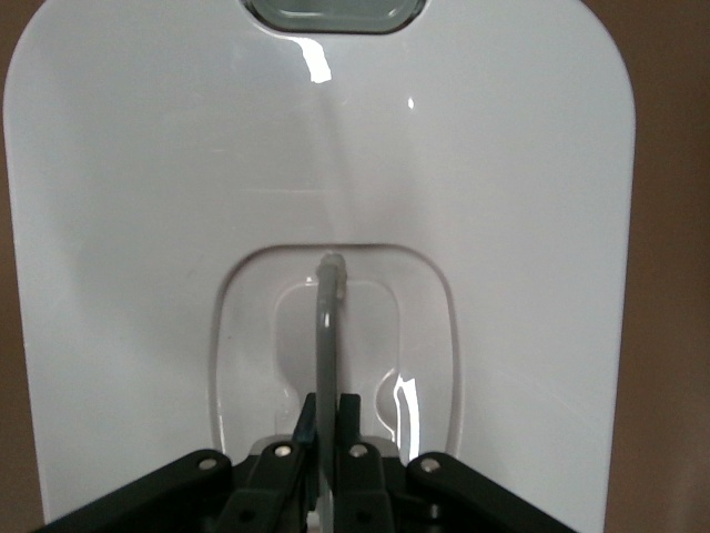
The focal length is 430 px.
distance from the surface at (564, 179) to the surface at (266, 232) is roughly 4in
distance from the surface at (414, 441) to the surface at (301, 162) is roughly 5in
distance from the surface at (328, 383) to the surface at (454, 26) is roughly 5in
The camera is separated from the surface at (59, 67) by 6in.
